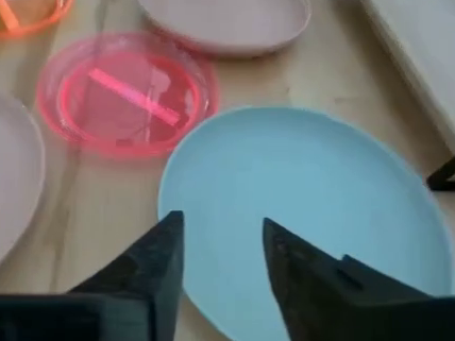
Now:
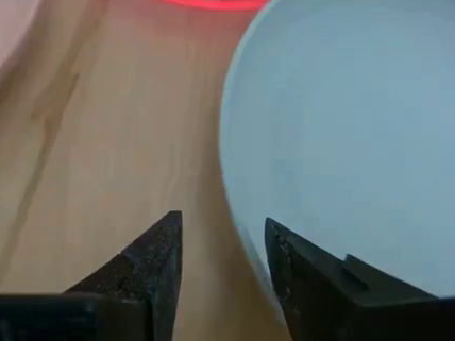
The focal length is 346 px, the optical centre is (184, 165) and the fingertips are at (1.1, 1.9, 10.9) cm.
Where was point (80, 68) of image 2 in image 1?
[69, 204]
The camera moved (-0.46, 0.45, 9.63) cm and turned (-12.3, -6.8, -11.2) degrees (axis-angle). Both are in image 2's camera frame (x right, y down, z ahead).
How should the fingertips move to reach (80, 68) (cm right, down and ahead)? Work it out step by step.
Match in image 1: (69, 204)
Lens distortion: small
Without the rotation = (69, 204) rotated by (12.3, 6.8, 11.2) degrees = (114, 111)
Disparity in y = 111 - 68 = 43 px
Pixels from centre = 111 - 165 = -54 px
Depth = (focal length * move down - pixels from centre * move ahead) / disparity = (346 * 0.45 - (-54) * 9.63) / 43 = (155.7 - (-520.02)) / 43 = 675.72 / 43 = 15.7 cm
Right of the camera = (x - centre x) * depth / focal length = (80 - 184) * 15.7 / 346 = -4.7 cm
Down from the camera = (y - centre y) * depth / focal length = (68 - 165) * 15.7 / 346 = -4.4 cm
From the fingertips = (right, down, depth) - fingertips = (-4.7, -4.4, 15.7) - (1.1, 1.9, 10.9) = (-5.8, -6.3, 4.8) cm
Is that point where the fingertips would close? no
